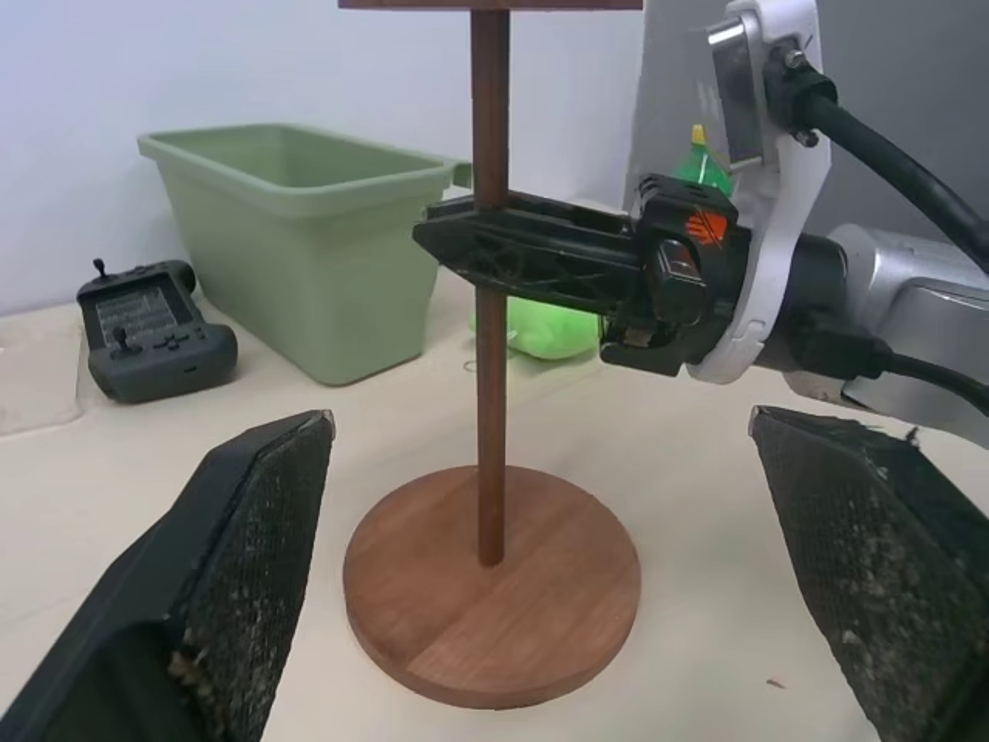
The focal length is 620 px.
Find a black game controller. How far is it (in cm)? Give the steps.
Location: (147, 325)
Edge pixels: (88, 344), (207, 321)
Apparent size = √((207 - 88)² + (344 - 321)²) = 121 px
Physical size ≈ 9.1 cm
Distance from the camera = focal length · physical size / apparent size = 620 · 9.1 / 121 = 46.6 cm
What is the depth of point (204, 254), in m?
0.503
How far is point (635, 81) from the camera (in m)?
0.898
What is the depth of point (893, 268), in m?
0.180
